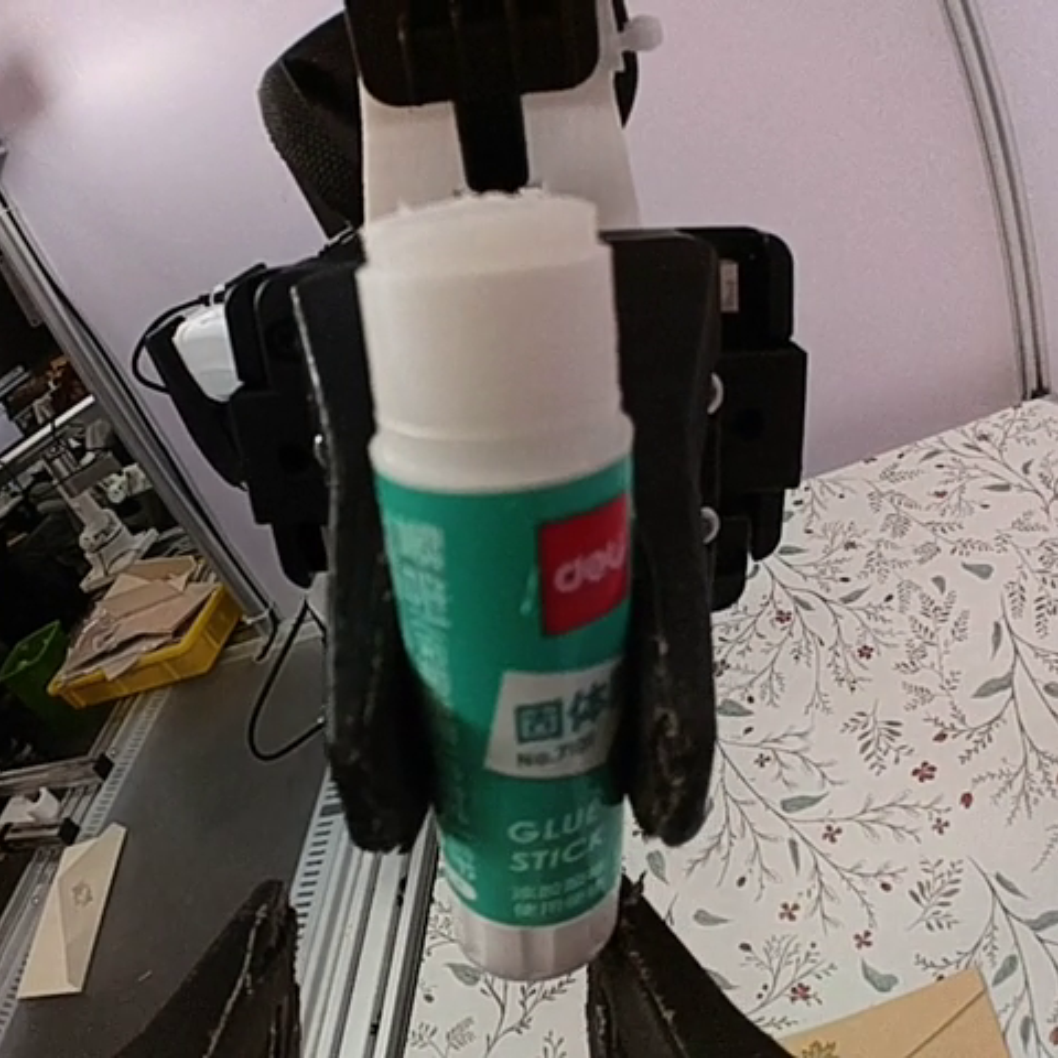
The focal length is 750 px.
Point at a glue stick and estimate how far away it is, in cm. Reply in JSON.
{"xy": [503, 439], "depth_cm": 4.8}
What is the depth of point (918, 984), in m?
0.31
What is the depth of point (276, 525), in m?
0.14
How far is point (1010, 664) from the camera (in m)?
0.44
